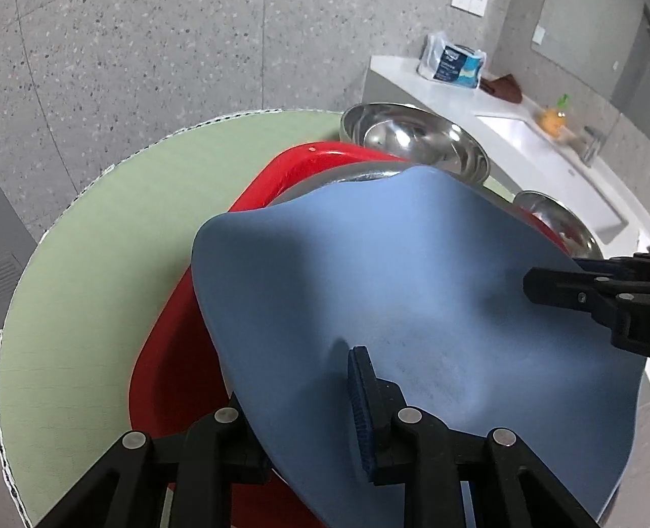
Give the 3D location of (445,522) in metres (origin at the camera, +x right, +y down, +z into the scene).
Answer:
(0.022, 0.046, 0.040)

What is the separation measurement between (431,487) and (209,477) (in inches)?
1.85

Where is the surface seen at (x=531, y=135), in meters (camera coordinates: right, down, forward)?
(0.593, -0.371, 0.720)

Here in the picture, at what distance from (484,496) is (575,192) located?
80.6 cm

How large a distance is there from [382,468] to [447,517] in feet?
0.080

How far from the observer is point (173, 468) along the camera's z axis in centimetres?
6.1

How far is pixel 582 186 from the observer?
0.616 meters

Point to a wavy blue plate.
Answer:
[405, 287]

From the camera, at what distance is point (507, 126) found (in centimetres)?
70.7

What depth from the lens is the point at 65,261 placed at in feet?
0.812

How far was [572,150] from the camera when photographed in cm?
74.7

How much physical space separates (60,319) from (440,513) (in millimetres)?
309

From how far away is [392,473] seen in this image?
0.064 m

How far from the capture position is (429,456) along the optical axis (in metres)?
0.058

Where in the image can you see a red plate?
[162, 368]

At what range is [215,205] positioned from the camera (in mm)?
312

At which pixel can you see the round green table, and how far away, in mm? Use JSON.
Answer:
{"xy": [76, 267], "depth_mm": 246}
